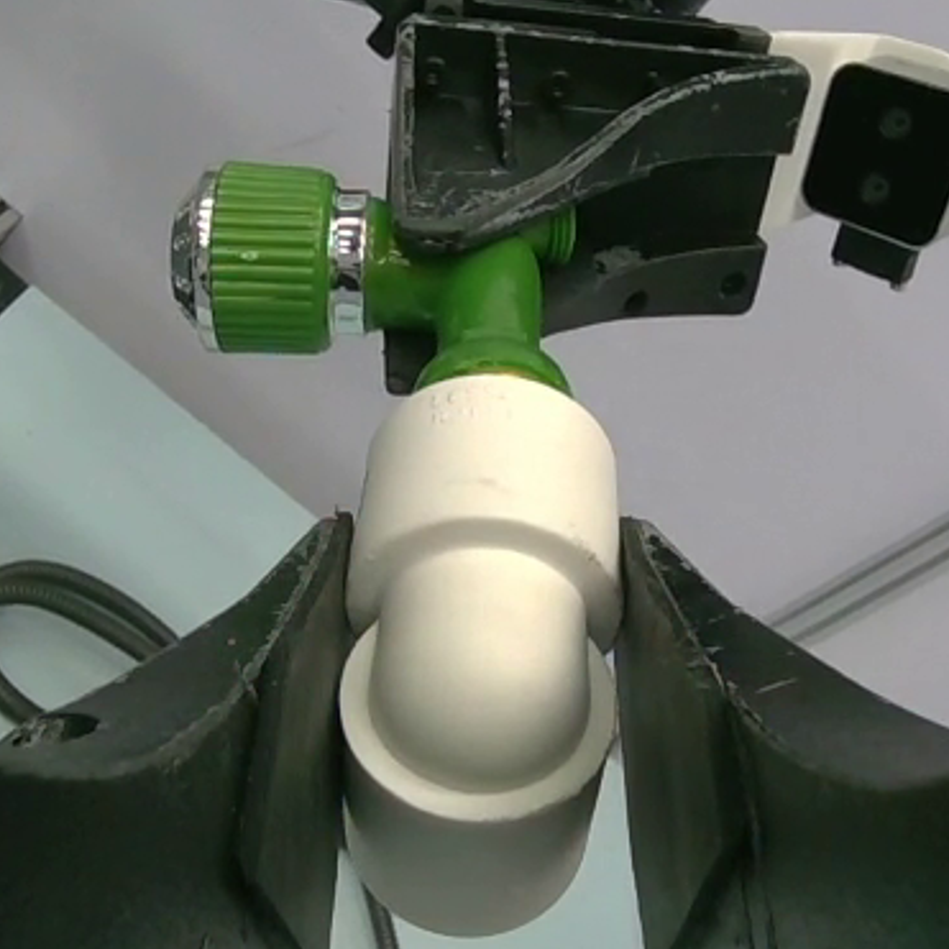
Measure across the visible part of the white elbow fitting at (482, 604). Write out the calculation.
True size ~ 7.3 cm
Edge pixels: (468, 935), (492, 378)
Apparent size = sqrt((492 - 468)**2 + (935 - 378)**2) = 558 px
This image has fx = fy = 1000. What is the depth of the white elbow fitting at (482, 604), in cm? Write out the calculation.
Depth = focal length * true size / apparent size = 1000 * 7.3 / 558 = 13.1 cm
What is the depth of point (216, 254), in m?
0.188
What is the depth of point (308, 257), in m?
0.188
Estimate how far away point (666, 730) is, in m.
0.094
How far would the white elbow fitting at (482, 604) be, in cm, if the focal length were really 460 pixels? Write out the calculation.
Depth = focal length * true size / apparent size = 460 * 7.3 / 558 = 6.0 cm
